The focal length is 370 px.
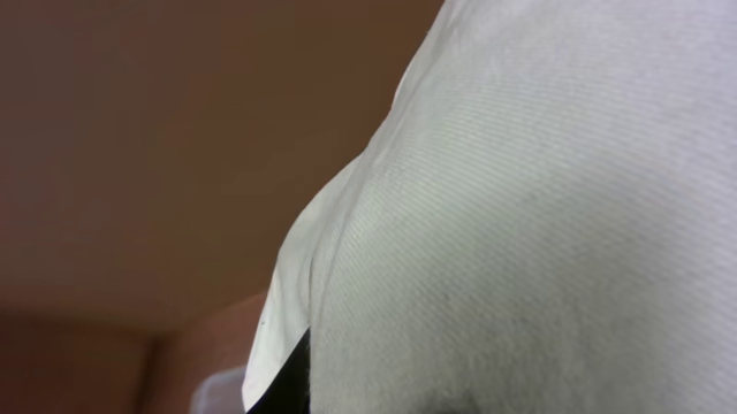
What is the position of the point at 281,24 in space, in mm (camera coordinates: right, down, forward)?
(-73, -159, 326)

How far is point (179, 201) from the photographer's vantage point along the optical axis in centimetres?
52.6

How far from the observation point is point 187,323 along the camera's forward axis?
3.019 feet

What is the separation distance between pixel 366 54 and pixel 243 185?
0.253 meters

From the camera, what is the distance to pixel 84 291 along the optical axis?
2.460 ft

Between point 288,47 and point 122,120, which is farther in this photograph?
point 122,120

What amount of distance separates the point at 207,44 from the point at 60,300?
29.63 inches

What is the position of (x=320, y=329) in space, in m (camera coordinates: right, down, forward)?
(-0.008, 0.022, 0.065)

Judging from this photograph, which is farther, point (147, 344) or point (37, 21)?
point (147, 344)

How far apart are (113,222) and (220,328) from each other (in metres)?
0.370

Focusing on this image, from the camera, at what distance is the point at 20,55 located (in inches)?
13.19

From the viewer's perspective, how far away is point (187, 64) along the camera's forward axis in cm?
35.2

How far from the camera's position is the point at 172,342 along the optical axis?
92.9 centimetres

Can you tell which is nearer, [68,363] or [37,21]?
[37,21]

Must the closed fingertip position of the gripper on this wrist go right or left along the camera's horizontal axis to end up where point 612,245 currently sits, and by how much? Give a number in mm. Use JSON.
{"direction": "right", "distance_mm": 32}

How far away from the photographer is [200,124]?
0.413 meters

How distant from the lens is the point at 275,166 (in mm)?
476

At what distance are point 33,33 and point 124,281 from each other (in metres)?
0.532

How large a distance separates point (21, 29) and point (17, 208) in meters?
0.317

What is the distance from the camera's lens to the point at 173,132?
421 millimetres

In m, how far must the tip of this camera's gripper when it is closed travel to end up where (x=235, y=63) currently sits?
0.334

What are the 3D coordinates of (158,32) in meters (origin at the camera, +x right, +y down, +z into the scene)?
(-0.182, -0.152, 0.325)

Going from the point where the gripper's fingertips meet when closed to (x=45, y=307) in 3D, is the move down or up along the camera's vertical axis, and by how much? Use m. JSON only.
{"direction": "down", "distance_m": 0.187}

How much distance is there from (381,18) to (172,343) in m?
0.932

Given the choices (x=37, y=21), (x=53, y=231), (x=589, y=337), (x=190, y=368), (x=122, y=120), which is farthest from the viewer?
(x=190, y=368)

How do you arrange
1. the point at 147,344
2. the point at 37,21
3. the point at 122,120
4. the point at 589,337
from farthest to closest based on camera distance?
1. the point at 147,344
2. the point at 122,120
3. the point at 37,21
4. the point at 589,337

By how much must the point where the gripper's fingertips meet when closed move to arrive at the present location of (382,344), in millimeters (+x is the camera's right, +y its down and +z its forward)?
(3, -13, -36)
